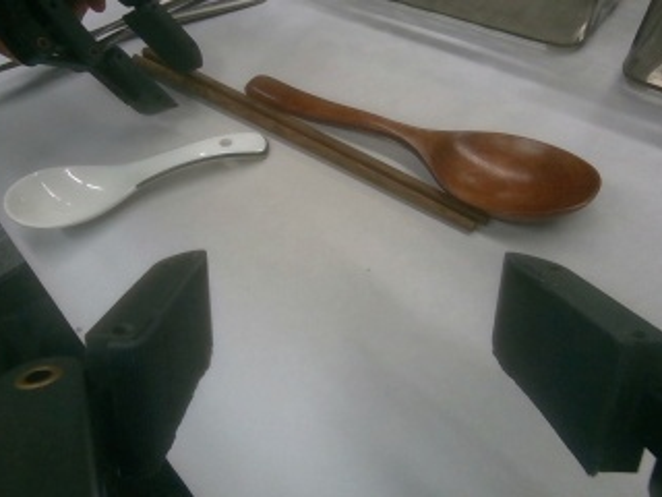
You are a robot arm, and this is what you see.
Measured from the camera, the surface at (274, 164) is 22.7 cm away.
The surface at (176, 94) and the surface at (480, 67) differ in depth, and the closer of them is the surface at (480, 67).
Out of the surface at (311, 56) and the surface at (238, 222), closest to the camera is the surface at (238, 222).
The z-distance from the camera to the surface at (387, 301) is 17.8 cm.
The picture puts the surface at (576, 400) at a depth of 7.8 cm.
